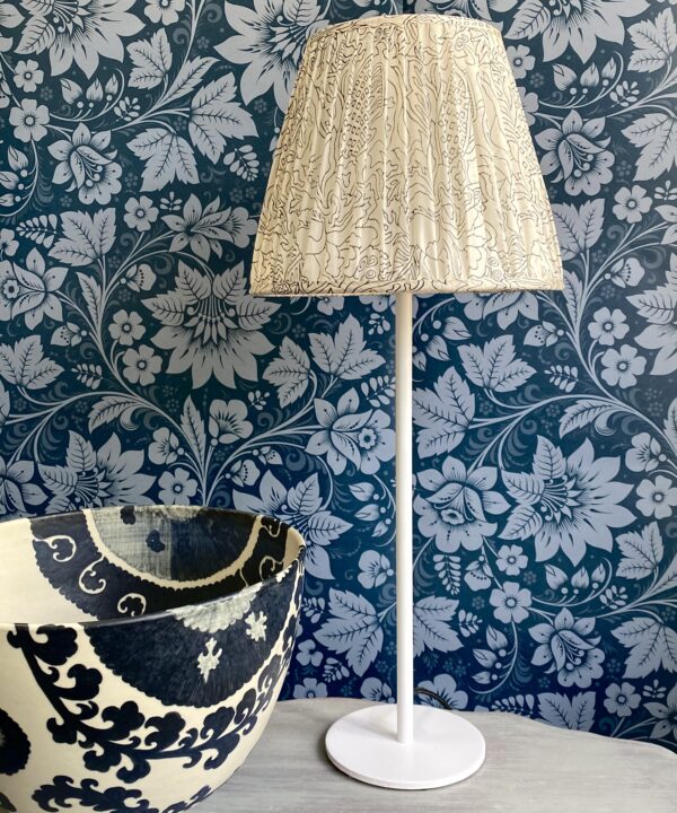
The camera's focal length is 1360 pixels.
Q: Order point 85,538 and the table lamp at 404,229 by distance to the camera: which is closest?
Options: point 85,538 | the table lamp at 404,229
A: the table lamp at 404,229
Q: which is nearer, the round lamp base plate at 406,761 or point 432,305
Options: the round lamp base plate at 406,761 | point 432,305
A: the round lamp base plate at 406,761
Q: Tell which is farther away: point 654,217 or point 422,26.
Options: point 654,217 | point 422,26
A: point 654,217
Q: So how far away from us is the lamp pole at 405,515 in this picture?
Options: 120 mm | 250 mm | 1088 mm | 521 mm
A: 1088 mm
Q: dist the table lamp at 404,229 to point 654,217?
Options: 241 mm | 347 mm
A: 347 mm
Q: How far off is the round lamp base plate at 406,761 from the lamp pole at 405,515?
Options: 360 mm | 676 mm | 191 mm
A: 191 mm
